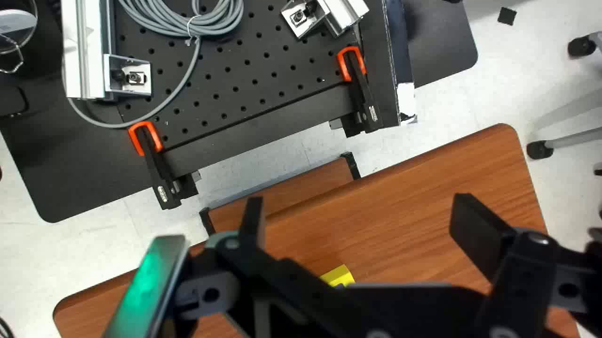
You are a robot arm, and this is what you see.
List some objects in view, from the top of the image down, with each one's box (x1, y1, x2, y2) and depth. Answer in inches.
1. black perforated board: [115, 0, 356, 148]; 17.1 in
2. metal bracket: [61, 0, 151, 101]; 15.3 in
3. black caster wheel: [568, 36, 596, 57]; 47.5 in
4. orange black clamp: [336, 46, 383, 136]; 16.6 in
5. orange black clamp: [128, 121, 198, 209]; 16.0 in
6. black caster wheel: [526, 140, 554, 160]; 47.8 in

